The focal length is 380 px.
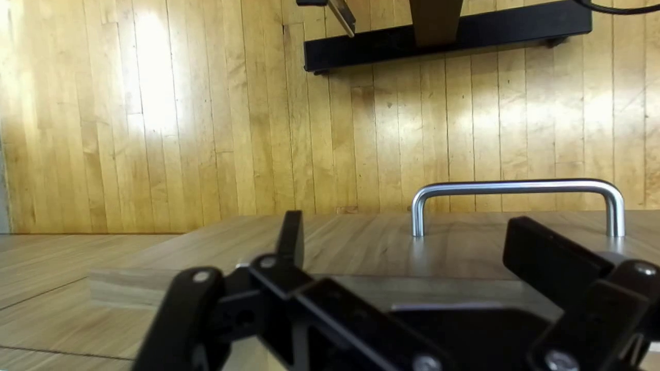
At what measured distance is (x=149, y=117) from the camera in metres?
1.17

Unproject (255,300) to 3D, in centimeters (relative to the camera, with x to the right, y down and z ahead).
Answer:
(-2.3, 3.4, 11.3)

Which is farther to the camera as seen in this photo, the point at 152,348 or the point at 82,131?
the point at 82,131

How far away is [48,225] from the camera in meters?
1.32

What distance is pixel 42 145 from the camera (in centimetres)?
129.8

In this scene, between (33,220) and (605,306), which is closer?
(605,306)

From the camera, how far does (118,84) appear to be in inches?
47.02

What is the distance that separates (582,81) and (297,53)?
0.68 meters

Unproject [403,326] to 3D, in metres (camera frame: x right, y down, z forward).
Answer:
(0.015, 0.030, 0.081)

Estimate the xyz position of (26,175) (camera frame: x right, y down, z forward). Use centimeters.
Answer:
(-107.8, -3.5, 133.2)

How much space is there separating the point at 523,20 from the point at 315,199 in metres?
0.63

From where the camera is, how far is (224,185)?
1116 millimetres

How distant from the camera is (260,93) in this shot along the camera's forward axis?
3.499 ft

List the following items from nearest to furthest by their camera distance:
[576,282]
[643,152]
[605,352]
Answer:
[605,352], [576,282], [643,152]

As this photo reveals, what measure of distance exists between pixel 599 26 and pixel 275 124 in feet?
2.59

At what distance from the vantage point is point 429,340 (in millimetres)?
79

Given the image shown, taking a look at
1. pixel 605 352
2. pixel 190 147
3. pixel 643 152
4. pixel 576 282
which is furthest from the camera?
pixel 190 147

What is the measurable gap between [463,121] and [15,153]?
1.49 m

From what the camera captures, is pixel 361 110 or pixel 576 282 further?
pixel 361 110

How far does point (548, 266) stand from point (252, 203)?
1.01m

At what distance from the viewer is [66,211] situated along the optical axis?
1292mm

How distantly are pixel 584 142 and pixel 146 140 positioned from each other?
3.904ft

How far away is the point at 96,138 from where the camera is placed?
4.058ft
